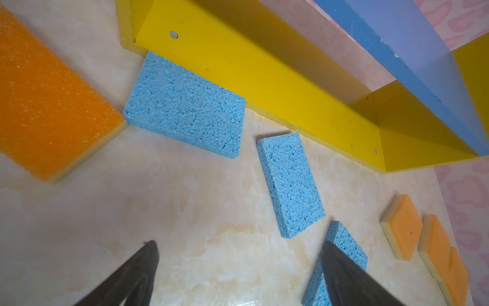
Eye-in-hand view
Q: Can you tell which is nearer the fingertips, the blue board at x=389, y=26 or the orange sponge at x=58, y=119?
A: The orange sponge is the nearer one.
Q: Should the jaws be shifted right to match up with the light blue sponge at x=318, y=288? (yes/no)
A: Yes
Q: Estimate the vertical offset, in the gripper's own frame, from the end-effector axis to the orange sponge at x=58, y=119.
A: Move the gripper 51 millimetres up.
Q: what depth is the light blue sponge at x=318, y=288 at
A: The depth is 207 millimetres.
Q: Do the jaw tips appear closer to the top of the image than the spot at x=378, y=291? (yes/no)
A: Yes.
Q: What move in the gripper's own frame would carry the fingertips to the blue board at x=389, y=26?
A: It's 143 millimetres right, 115 millimetres up and 127 millimetres forward in the gripper's frame.
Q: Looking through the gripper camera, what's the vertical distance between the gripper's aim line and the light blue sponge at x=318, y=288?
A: Estimate: 142 millimetres down.
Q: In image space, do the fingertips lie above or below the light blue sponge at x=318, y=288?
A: The fingertips appear above the light blue sponge at x=318, y=288 in the image.
